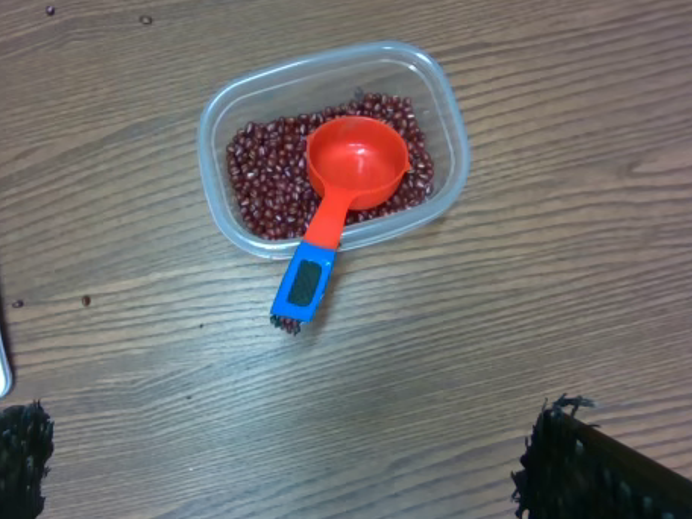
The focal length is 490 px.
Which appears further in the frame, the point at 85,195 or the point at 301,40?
the point at 301,40

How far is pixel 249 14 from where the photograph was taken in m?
0.383

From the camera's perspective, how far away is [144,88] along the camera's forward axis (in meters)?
0.370

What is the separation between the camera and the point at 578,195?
1.246 ft

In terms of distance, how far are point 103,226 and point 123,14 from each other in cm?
17.5

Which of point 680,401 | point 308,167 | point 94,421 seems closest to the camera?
point 308,167

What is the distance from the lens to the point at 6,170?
1.161ft

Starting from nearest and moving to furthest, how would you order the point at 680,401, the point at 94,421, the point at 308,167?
1. the point at 308,167
2. the point at 94,421
3. the point at 680,401

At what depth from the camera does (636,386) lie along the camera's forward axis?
0.364m

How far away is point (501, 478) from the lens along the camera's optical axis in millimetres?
350

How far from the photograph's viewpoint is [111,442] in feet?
1.099

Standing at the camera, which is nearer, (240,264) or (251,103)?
(251,103)

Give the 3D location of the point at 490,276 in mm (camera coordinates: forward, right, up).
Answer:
(368, 103, -12)

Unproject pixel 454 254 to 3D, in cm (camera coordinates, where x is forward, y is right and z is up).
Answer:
(36.8, 7.7, 0.4)

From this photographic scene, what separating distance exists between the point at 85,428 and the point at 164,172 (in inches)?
7.71

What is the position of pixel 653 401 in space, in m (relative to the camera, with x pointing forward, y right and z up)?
(0.364, 0.210, -0.098)

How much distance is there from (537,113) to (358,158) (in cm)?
15.0

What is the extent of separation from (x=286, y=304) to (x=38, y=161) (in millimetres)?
247

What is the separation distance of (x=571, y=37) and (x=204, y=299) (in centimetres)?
34.5

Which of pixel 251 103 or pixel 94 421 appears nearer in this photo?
pixel 251 103

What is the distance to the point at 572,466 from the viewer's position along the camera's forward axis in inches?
3.49

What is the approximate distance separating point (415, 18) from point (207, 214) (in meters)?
0.224

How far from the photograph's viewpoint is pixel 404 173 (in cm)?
31.0
